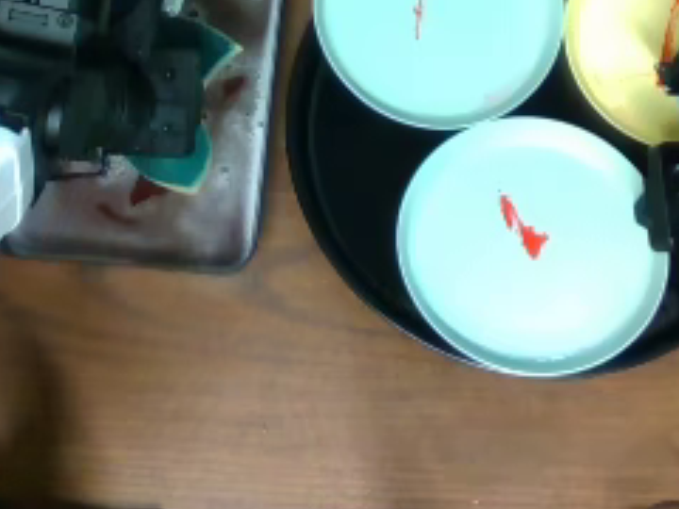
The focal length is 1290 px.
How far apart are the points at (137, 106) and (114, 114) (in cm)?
2.3
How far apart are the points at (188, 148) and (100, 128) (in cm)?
6.1
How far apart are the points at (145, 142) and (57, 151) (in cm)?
15.8
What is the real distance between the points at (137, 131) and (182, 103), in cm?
3.1
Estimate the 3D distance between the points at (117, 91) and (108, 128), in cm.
2.2
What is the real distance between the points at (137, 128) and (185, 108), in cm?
3.0
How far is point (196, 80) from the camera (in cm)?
74.3
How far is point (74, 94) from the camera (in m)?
0.61
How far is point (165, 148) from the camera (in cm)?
75.1
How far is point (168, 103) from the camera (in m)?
0.75
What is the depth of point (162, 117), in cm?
75.2
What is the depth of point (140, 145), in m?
0.76
